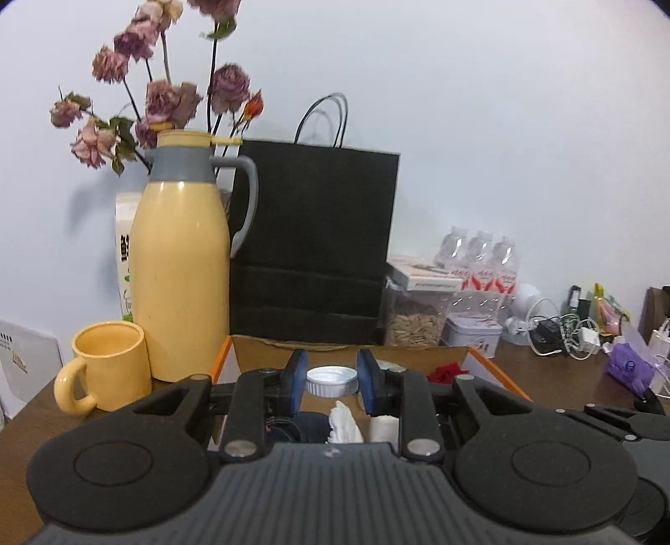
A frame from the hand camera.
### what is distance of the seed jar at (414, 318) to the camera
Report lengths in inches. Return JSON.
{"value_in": 19.8}

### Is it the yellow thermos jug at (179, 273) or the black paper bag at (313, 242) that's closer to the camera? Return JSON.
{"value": "yellow thermos jug"}

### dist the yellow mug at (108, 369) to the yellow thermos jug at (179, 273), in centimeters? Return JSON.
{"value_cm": 13.9}

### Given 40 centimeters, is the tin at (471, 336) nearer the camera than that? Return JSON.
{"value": false}

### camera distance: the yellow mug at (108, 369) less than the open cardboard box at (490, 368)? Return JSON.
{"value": true}

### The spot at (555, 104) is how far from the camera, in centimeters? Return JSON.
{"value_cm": 53.1}

